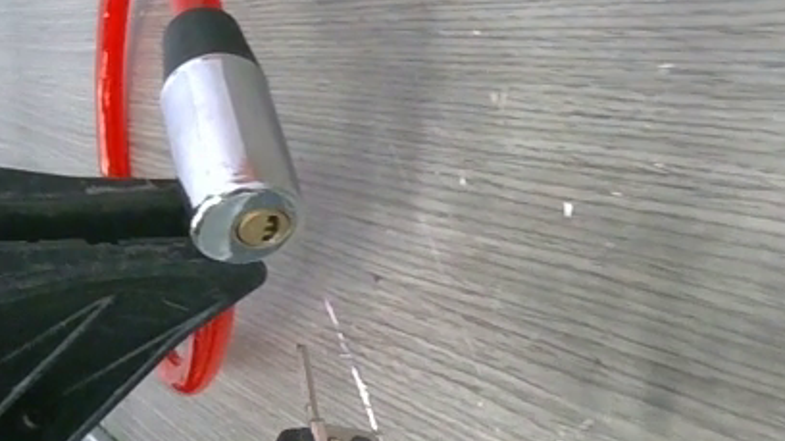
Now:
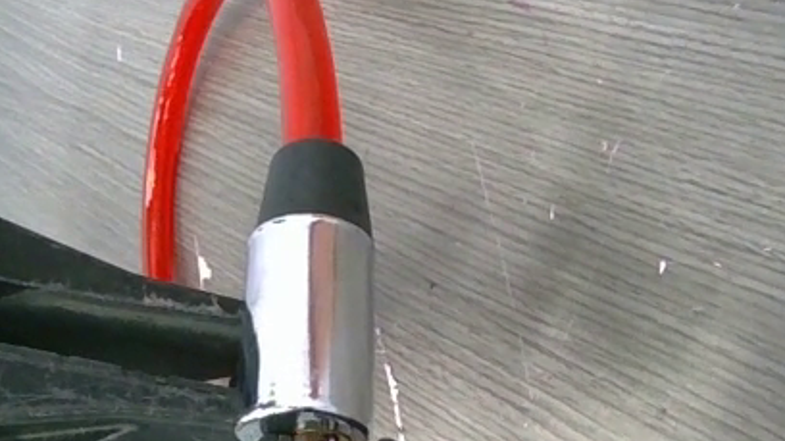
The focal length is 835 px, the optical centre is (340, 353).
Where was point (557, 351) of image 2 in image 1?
[493, 321]
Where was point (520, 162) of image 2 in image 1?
[426, 135]
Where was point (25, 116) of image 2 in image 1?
hidden
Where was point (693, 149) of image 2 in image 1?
[571, 78]
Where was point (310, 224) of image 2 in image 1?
moved
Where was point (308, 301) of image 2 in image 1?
moved
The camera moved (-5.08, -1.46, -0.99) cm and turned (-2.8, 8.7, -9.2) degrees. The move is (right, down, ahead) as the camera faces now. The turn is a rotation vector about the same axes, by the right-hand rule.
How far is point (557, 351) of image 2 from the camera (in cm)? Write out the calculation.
Same point in image 1: (493, 321)
Lens distortion: small
Without the rotation = (493, 321) rotated by (2.8, -8.7, 9.2) degrees = (372, 295)
Disparity in x = 372 − 557 = -185 px
Pixels from centre = 372 − 340 = 32 px
Depth = (focal length × move right − pixels from centre × move ahead) ÷ disparity = (835 × (-5.08) − 32 × (-0.99)) ÷ (-185) = (-4241.8 − (-31.68)) ÷ (-185) = -4210.12 ÷ (-185) = 22.8 cm
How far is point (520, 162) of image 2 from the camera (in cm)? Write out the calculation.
Same point in image 1: (426, 135)
Lens distortion: small
Without the rotation = (426, 135) rotated by (2.8, -8.7, 9.2) degrees = (337, 99)
Disparity in x = 337 − 520 = -183 px
Pixels from centre = 337 − 340 = -3 px
Depth = (focal length × move right − pixels from centre × move ahead) ÷ disparity = (835 × (-5.08) − (-3) × (-0.99)) ÷ (-183) = (-4241.8 − 2.97) ÷ (-183) = -4244.77 ÷ (-183) = 23.2 cm
